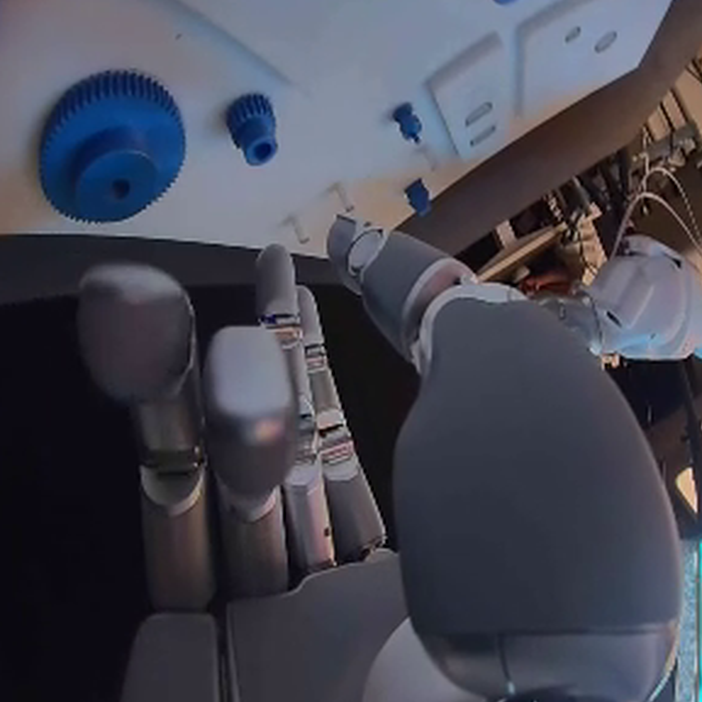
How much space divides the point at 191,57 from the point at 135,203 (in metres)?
0.053

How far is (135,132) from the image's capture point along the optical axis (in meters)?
0.101

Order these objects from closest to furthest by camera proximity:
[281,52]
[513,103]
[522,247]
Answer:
1. [281,52]
2. [513,103]
3. [522,247]

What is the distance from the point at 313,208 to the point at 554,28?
20.4 cm

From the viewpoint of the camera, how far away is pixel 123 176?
4.18 inches

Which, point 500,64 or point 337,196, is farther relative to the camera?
point 337,196

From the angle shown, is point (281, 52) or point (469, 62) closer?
point (281, 52)

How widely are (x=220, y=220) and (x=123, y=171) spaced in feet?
0.334

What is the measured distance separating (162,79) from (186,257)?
13.1 cm

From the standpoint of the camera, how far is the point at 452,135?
0.231 m

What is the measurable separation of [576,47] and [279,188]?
232mm

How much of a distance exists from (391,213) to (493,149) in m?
0.120

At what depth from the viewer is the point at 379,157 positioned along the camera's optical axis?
0.765ft

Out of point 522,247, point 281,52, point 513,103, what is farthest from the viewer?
point 522,247

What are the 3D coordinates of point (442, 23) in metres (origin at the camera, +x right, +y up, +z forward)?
(0.043, 0.138, 0.136)

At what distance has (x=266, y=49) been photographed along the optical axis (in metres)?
0.110

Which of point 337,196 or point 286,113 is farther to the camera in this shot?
point 337,196

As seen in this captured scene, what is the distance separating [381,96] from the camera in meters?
0.174

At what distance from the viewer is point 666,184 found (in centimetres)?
89.4

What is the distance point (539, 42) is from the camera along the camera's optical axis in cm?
15.6

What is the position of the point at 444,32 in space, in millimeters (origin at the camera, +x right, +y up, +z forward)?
(46, 140, 143)

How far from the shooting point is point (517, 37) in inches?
6.21

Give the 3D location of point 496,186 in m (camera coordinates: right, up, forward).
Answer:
(0.198, 0.187, 0.409)
